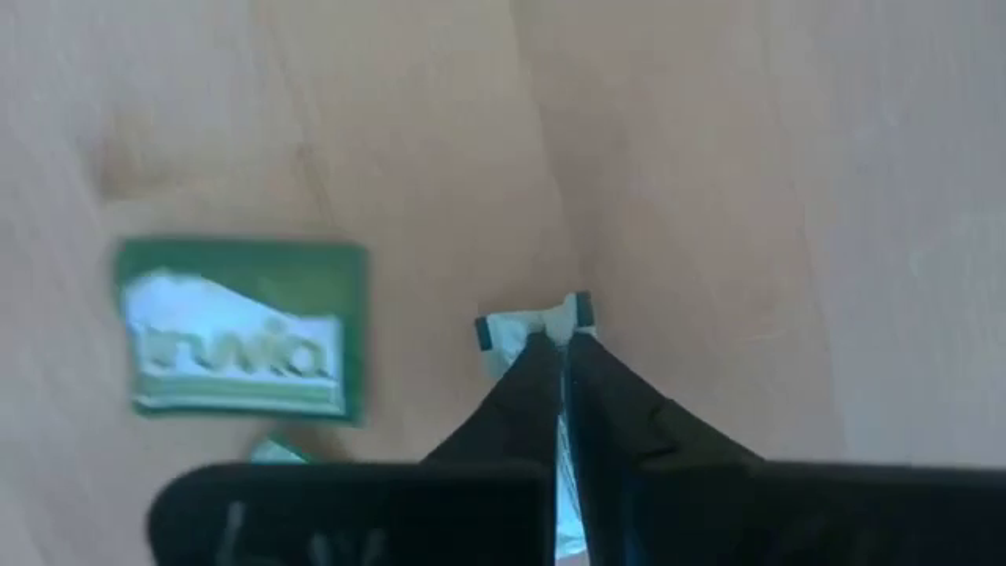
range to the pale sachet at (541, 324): 111 millimetres
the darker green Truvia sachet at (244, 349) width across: 53 millimetres
